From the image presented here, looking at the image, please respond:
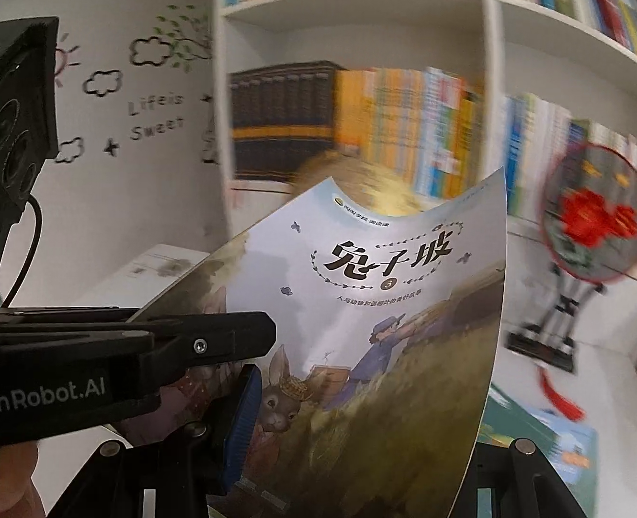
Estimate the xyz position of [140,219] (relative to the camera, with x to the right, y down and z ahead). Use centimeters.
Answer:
(-105.8, -26.9, 153.6)

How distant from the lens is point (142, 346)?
0.232 feet

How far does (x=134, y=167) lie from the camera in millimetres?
1408

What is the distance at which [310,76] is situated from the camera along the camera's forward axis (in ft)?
1.494

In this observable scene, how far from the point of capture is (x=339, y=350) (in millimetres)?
123

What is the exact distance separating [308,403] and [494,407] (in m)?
0.316

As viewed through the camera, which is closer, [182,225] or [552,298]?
[552,298]

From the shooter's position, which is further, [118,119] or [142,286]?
[118,119]

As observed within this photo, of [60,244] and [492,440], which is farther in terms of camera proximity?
[60,244]

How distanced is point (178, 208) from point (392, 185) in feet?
5.930

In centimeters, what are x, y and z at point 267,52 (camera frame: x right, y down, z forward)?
(-11.7, -50.8, 58.6)

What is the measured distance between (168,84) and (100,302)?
156.7cm

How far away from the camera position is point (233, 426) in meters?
0.072

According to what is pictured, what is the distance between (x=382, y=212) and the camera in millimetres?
329

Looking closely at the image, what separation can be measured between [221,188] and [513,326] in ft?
7.046

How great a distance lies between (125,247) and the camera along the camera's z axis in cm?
147.0

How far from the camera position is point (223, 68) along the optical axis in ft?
1.591
